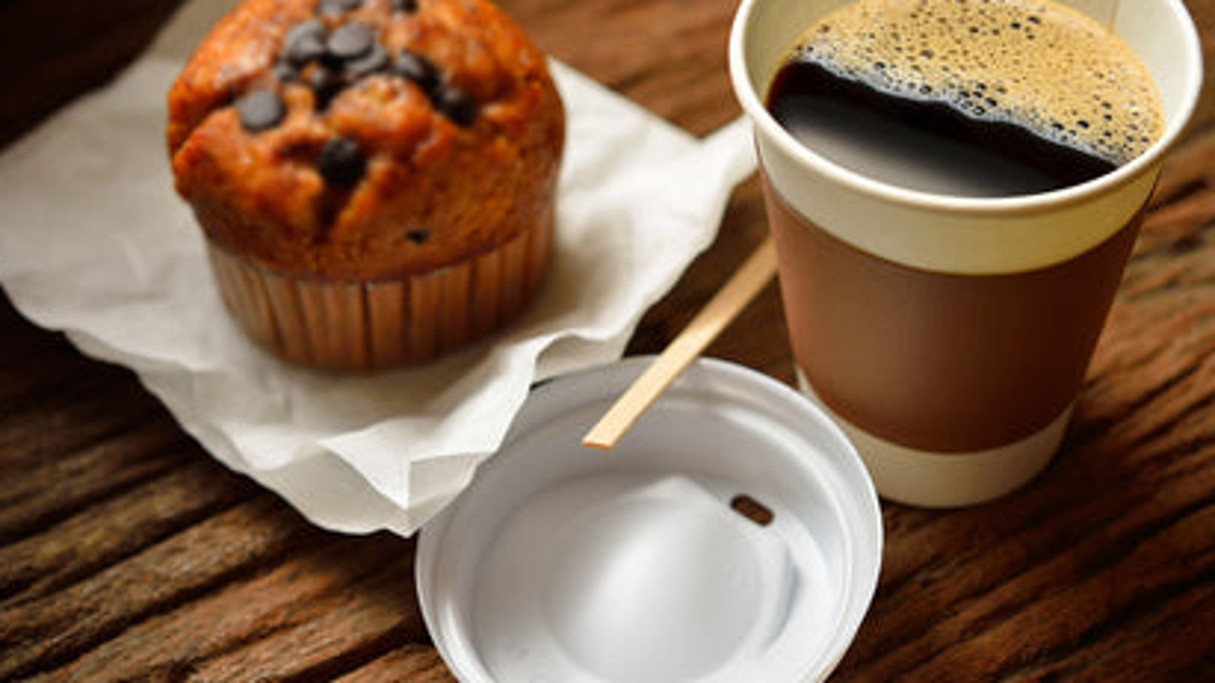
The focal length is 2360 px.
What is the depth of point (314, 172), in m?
0.440
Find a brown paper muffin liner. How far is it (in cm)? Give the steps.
Position in the image: (385, 306)
Endpoints: (237, 320), (536, 288)
Span in the image = √((536 - 237)² + (320 - 288)²) = 301 px
Physical span ≈ 5.9 cm
Depth = focal length · physical span / span in the image = 2360 · 5.9 / 301 = 46.3 cm
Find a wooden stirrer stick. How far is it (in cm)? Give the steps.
Position in the image: (684, 347)
Endpoints: (592, 444), (773, 243)
Span in the image = √((773 - 592)² + (444 - 243)²) = 270 px
Physical span ≈ 5.0 cm
Depth = focal length · physical span / span in the image = 2360 · 5.0 / 270 = 43.7 cm
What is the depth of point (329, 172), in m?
0.438
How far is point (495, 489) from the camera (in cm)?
42.7
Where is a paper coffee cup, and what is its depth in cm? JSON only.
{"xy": [950, 240], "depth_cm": 38.1}
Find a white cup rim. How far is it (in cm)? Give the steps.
Position in the image: (938, 196)
Endpoints: (731, 60), (1198, 96)
Span in the image = √((1198 - 731)² + (96 - 60)²) = 468 px
Physical span ≈ 7.6 cm
Depth = focal length · physical span / span in the image = 2360 · 7.6 / 468 = 38.3 cm
